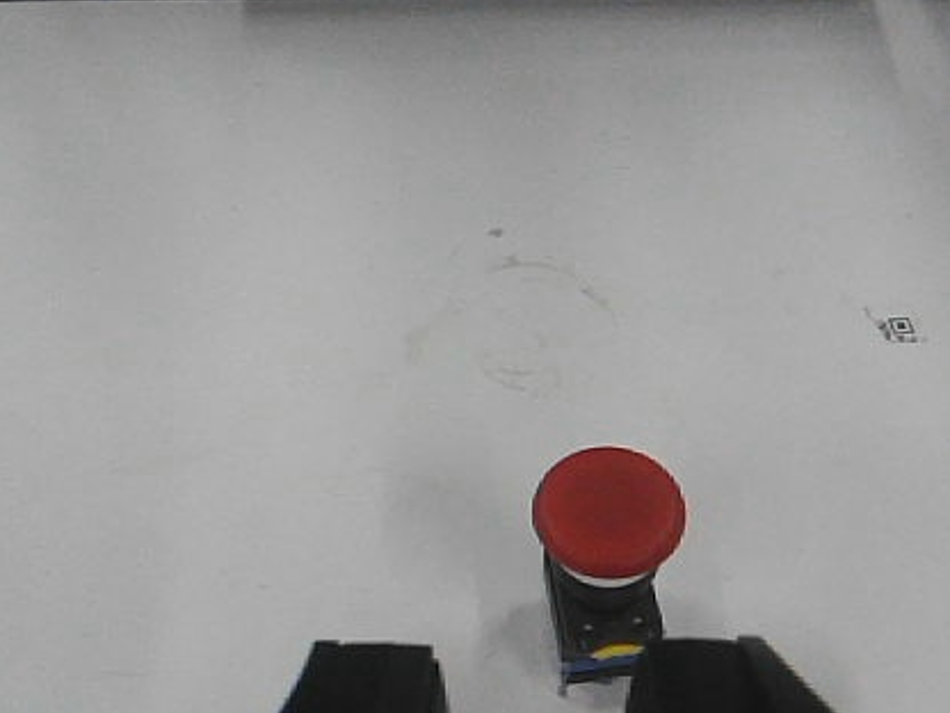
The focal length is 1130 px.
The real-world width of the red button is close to 0.038 m.
